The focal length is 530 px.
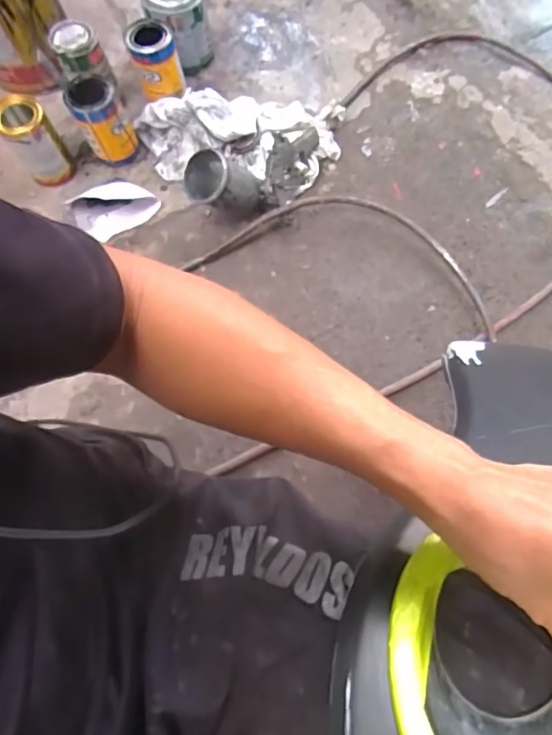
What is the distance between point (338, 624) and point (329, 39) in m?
0.999

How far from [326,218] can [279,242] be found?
90 millimetres

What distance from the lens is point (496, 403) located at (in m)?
0.473

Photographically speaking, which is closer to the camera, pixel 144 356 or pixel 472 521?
pixel 472 521

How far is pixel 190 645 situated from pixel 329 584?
0.097 meters

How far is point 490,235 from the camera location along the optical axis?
2.751 ft

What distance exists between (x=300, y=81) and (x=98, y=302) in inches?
31.63

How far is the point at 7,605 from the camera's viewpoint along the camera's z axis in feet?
0.885

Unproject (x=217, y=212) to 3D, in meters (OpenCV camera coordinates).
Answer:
(-0.092, -0.256, 0.856)

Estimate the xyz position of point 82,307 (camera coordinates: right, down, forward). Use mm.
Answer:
(-96, -32, 283)

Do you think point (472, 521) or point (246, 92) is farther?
point (246, 92)

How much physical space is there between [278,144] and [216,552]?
0.596m

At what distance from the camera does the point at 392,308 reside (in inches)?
31.82

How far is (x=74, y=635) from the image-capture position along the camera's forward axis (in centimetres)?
33.4

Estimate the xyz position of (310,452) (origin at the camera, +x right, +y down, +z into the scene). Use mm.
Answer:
(22, 50, 326)

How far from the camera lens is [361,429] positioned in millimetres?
303

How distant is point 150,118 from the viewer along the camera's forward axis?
87.1 cm

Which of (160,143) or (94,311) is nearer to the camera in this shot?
(94,311)

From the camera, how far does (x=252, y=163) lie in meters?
0.860

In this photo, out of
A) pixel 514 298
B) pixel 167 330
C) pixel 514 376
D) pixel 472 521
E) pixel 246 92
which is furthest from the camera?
pixel 246 92

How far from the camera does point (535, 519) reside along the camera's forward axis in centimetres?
27.4

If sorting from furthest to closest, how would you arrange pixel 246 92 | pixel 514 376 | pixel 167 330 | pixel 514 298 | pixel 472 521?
1. pixel 246 92
2. pixel 514 298
3. pixel 514 376
4. pixel 167 330
5. pixel 472 521

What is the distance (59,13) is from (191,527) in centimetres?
83.2
